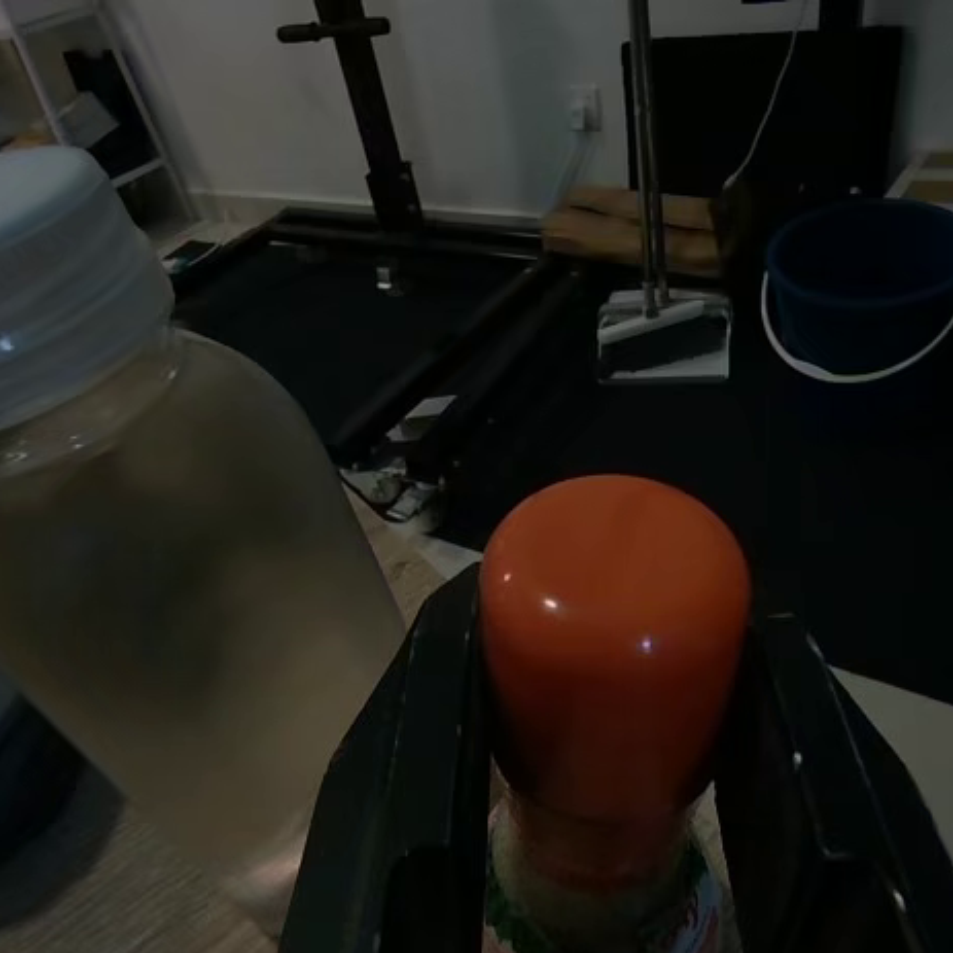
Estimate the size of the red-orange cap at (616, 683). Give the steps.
Real span ≈ 3.5 cm
Edges: (616, 476), (616, 818)
Span in pixels = 818 - 476 = 342 px
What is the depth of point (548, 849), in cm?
9.5
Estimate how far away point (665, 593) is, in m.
0.073
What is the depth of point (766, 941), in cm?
7.4
